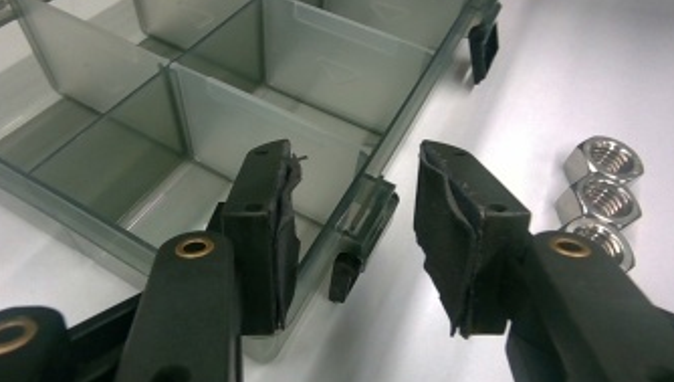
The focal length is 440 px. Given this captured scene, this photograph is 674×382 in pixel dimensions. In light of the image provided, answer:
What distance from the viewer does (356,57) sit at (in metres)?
0.150

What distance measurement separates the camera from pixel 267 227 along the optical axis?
65mm

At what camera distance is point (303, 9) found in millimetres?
146

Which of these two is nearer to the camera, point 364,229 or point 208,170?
point 364,229

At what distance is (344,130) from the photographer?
172 mm

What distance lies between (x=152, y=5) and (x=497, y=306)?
177 mm

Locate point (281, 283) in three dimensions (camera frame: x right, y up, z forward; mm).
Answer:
(-9, -15, 73)

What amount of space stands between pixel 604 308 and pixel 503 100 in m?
0.162

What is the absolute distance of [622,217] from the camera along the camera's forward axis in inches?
5.74

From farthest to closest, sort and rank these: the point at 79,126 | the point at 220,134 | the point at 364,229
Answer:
1. the point at 79,126
2. the point at 220,134
3. the point at 364,229

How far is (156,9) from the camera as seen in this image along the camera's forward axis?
7.08 inches

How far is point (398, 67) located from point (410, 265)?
0.212 feet

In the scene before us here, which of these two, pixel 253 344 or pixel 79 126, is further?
pixel 79 126

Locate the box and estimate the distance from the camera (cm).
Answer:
(200, 106), 12.9 cm

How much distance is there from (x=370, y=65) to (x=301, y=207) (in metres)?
0.054

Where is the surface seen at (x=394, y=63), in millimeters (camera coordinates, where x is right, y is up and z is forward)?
(19, 42, 145)

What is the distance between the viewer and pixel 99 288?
0.124 meters

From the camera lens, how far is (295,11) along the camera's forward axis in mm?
148
